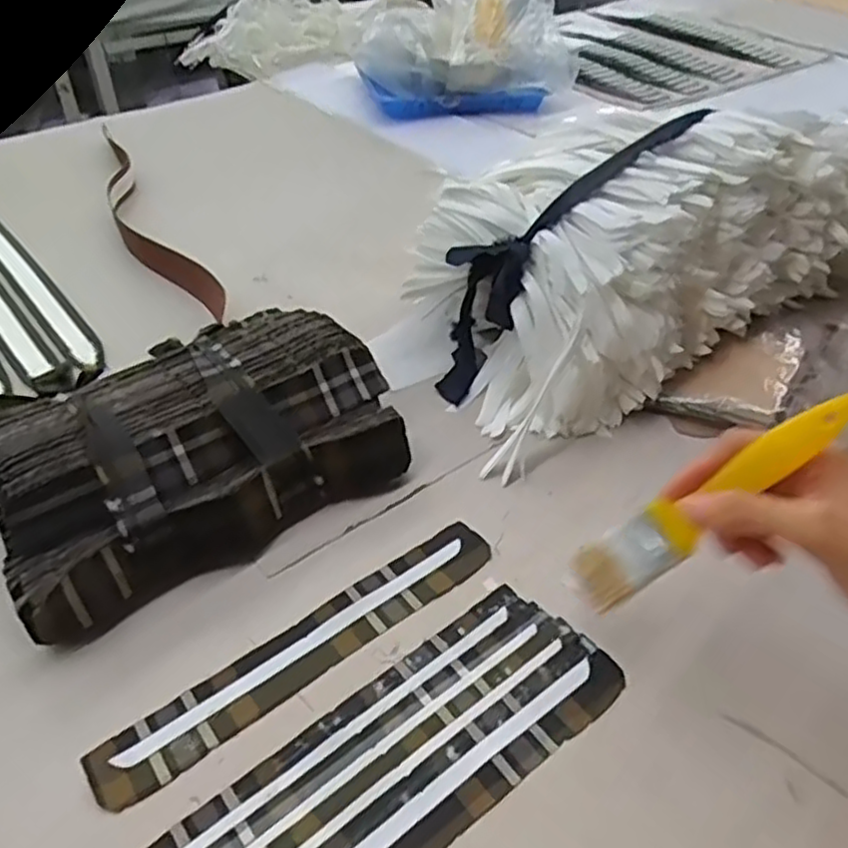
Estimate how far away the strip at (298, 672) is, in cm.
43.1
